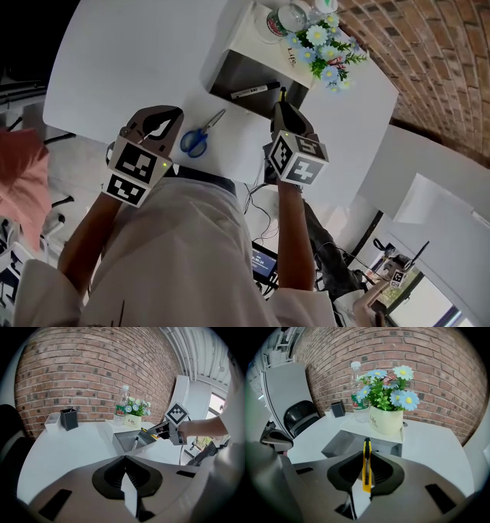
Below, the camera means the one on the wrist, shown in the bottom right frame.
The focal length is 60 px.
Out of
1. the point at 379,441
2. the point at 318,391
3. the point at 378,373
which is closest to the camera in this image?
the point at 378,373

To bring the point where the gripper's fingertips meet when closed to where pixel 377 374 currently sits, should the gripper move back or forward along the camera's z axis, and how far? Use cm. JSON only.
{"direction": "back", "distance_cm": 2.4}

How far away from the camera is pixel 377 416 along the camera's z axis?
6.48 inches

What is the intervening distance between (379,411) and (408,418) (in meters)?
0.36

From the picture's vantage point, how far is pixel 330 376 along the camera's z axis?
15.30 inches

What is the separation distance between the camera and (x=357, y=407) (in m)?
0.20

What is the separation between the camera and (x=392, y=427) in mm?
163

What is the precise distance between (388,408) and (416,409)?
13.63 inches

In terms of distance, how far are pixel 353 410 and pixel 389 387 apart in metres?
0.47

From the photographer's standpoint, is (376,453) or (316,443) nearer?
(376,453)

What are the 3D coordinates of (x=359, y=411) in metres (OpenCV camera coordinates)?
(-0.031, -0.045, 0.215)

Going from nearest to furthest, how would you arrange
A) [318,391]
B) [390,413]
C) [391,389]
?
[391,389], [390,413], [318,391]

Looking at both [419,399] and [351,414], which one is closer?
[419,399]

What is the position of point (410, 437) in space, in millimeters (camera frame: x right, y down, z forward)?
(210, 68, 245)

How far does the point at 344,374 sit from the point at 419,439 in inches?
25.46

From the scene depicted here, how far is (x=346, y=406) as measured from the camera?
52.7cm

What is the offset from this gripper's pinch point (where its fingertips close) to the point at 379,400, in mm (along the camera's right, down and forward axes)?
(31, -100, 7)

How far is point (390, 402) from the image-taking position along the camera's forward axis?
0.13 meters

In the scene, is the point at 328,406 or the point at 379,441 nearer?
the point at 379,441

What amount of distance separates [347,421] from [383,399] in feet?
0.65

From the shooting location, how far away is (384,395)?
11.9cm

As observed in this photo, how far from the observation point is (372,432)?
196mm

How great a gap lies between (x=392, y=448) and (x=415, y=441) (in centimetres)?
13.1

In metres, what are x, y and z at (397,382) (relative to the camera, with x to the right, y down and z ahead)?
(0.061, -0.085, 0.097)

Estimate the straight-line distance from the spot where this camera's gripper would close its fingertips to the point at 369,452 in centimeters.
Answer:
1.3

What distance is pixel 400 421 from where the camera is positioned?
0.17 m

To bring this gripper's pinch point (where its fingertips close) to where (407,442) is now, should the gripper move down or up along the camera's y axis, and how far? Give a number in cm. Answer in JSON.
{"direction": "down", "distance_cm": 3.3}
